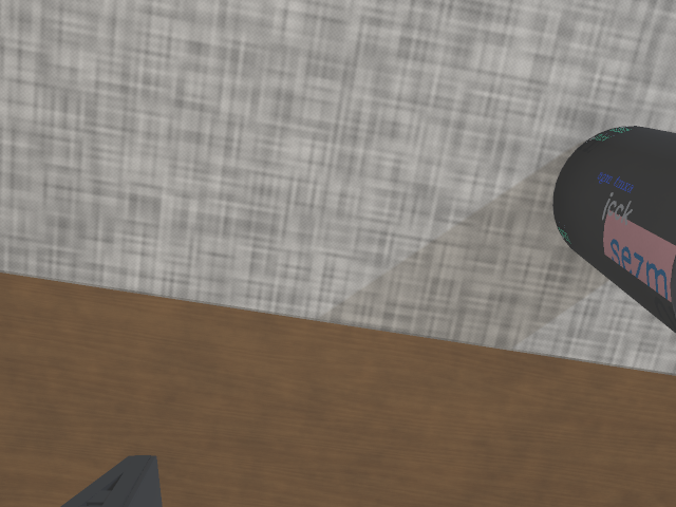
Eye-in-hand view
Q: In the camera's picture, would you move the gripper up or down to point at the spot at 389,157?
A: up
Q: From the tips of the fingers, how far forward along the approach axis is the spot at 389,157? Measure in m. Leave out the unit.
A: 0.193
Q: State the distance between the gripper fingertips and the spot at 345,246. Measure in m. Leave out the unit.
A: 0.194
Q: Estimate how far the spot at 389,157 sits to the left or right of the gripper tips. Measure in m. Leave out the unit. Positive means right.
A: -0.006
